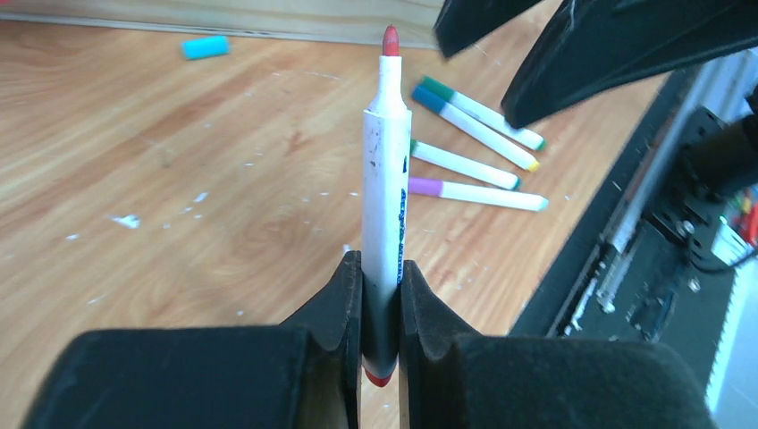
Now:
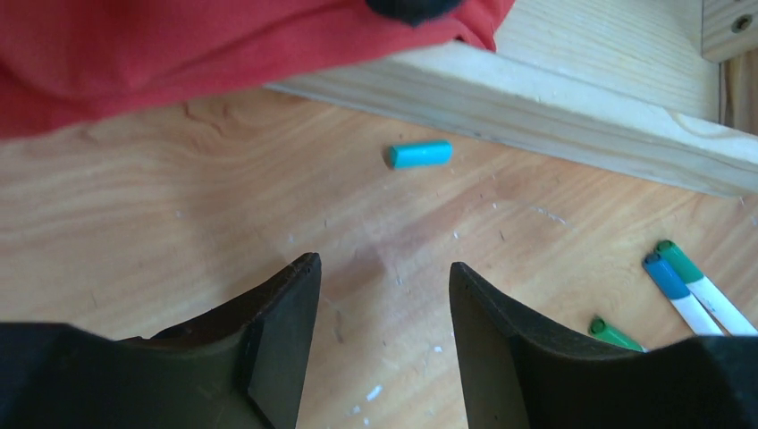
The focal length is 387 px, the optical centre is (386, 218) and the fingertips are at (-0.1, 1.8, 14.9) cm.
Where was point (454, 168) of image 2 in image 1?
[239, 56]
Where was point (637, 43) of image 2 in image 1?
out of view
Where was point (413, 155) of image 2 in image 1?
[197, 45]
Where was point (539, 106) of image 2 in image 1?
out of view
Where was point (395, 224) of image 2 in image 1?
[197, 93]
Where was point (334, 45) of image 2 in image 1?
out of view
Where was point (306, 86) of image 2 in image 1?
[103, 13]
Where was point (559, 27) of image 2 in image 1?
out of view
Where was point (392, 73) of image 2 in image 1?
out of view
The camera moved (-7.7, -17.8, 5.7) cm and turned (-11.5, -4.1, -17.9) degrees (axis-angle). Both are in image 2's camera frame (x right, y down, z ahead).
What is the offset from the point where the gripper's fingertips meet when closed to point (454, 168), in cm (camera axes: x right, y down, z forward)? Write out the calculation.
In image 1: (239, 56)
Lens distortion: small
Corrected for the turn = (239, 56) rotated by (11.5, 4.1, 17.9) degrees = (328, -78)
Disparity in y = -78 - 168 = -246 px
Pixels from centre = -78 - 218 = -296 px
Depth = (focal length * move down - pixels from centre * move ahead) / disparity = (387 * (-17.8) - (-296) * 5.7) / (-246) = (-6888.6 - (-1687.2)) / (-246) = -5201.4 / (-246) = 21.1 cm
Right of the camera = (x - centre x) * depth / focal length = (454 - 386) * 21.1 / 387 = 3.7 cm
Down from the camera = (y - centre y) * depth / focal length = (168 - 218) * 21.1 / 387 = -2.7 cm
From the fingertips = (right, down, depth) - fingertips = (3.7, -2.7, 21.1) - (-0.1, 1.8, 14.9) = (3.8, -4.5, 6.2) cm
Would closing now pinch that exact spot? no
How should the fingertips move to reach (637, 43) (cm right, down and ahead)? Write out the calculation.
In image 1: out of view, so can't triangulate
Depth ~ 25.1 cm
Right of the camera ~ 16.6 cm
Down from the camera ~ -11.5 cm
From the fingertips = (right, down, depth) - fingertips = (16.6, -11.5, 25.1) - (-0.1, 1.8, 14.9) = (16.7, -13.3, 10.2) cm
Would closing now pinch that exact spot? no
